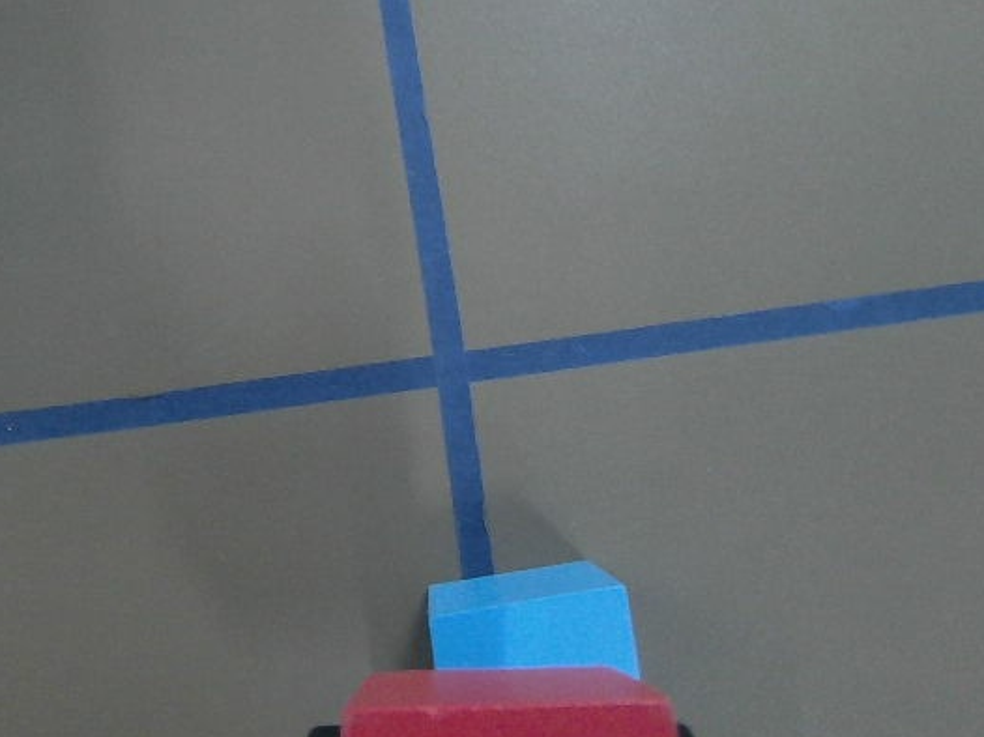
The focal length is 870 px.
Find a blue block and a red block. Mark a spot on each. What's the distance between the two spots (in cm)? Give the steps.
Blue block: at (530, 623), depth ≈ 19.9 cm
Red block: at (509, 708), depth ≈ 14.7 cm
Offset across the image ≈ 1.0 cm
Depth offset = 19.9 - 14.7 = 5.2 cm
Total distance = sqrt(offset across the image^2 + depth offset^2) = sqrt(1.0^2 + 5.2^2) = 5.3 cm
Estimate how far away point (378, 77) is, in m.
0.27
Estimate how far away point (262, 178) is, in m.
0.26
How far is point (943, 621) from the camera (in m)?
0.25
